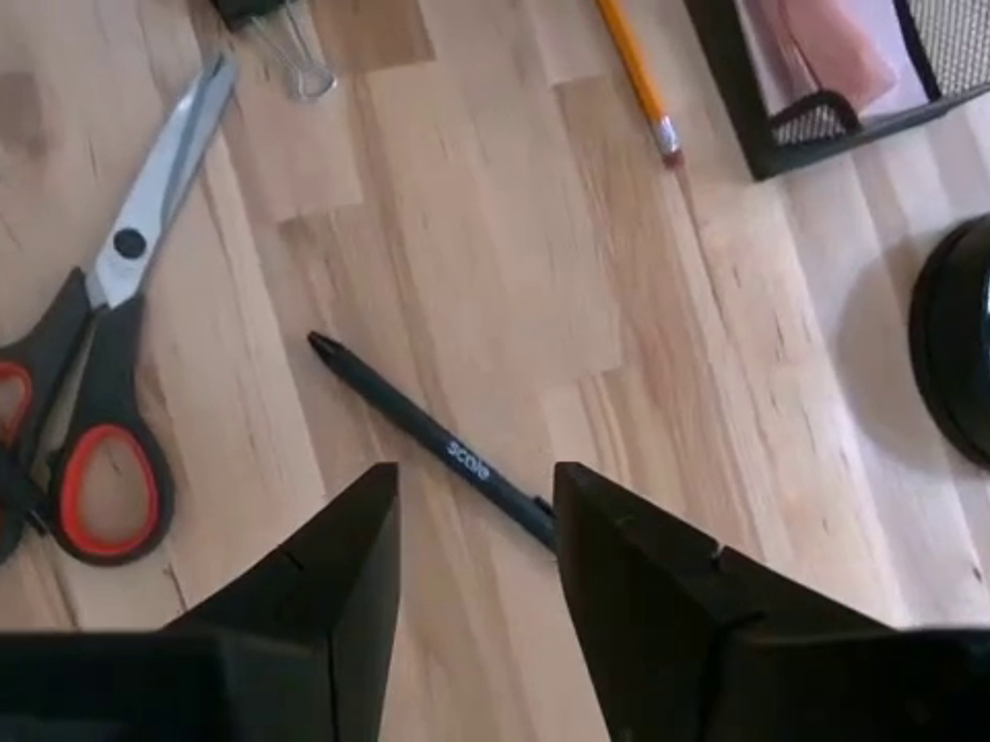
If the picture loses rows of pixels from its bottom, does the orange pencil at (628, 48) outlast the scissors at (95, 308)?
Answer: Yes.
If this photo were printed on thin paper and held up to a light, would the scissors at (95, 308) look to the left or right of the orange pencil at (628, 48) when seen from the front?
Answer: Left.
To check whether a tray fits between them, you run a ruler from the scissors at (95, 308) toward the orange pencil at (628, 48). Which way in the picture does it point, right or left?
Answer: Right.
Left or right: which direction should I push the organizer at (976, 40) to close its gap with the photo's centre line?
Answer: Left.
